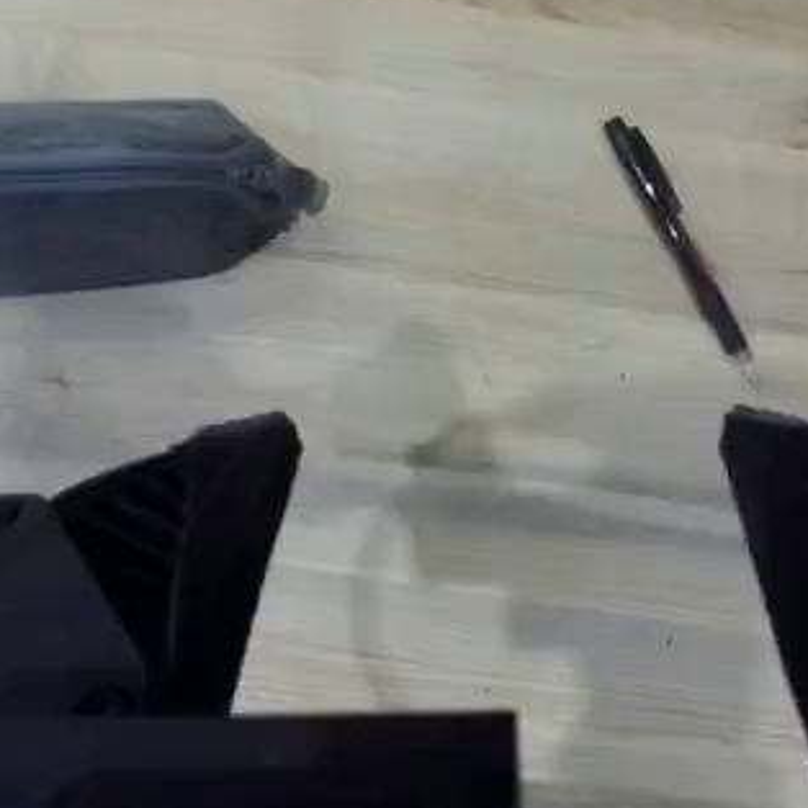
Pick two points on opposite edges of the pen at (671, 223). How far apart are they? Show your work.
True span ≈ 14.5 cm
Edge pixels: (615, 120), (760, 383)
Span in pixels = √((760 − 615)² + (383 − 120)²) = 300 px
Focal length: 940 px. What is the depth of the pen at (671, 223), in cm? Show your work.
Depth = focal length × true span ÷ span in pixels = 940 × 14.5 ÷ 300 = 45.4 cm
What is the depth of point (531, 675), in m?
0.447
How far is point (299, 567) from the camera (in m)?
0.445
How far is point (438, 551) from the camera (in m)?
0.448
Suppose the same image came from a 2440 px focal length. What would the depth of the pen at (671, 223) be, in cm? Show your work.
Depth = focal length × true span ÷ span in pixels = 2440 × 14.5 ÷ 300 = 117.9 cm
